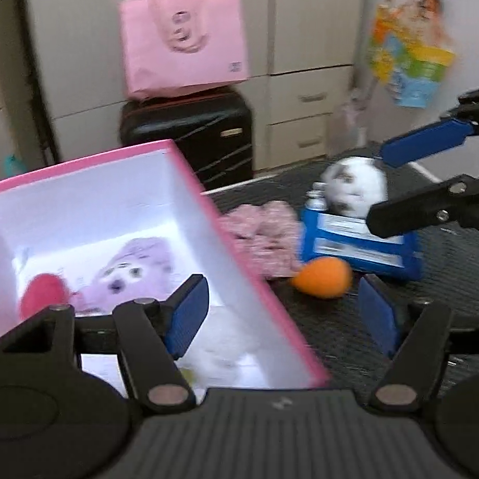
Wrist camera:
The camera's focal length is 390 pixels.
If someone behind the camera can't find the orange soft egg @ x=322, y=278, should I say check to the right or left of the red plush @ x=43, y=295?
Right.
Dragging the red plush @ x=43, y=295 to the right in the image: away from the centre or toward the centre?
Toward the centre.
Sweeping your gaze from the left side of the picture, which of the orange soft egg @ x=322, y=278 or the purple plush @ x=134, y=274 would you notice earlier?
The purple plush.
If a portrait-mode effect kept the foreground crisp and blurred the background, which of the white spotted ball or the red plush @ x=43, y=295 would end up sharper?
The red plush.
